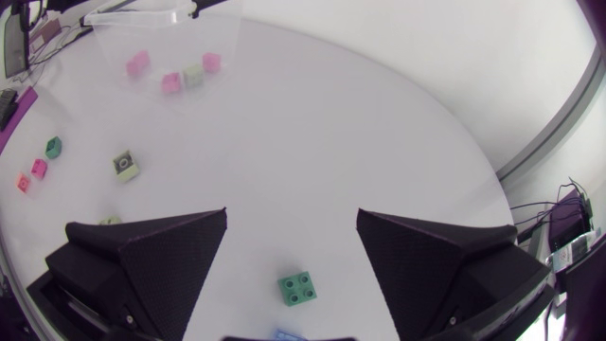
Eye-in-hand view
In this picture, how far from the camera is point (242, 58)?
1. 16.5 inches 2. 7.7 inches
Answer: 1
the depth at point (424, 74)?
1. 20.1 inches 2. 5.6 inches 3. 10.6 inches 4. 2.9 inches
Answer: 1
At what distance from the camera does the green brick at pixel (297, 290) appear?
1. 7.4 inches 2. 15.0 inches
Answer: 1
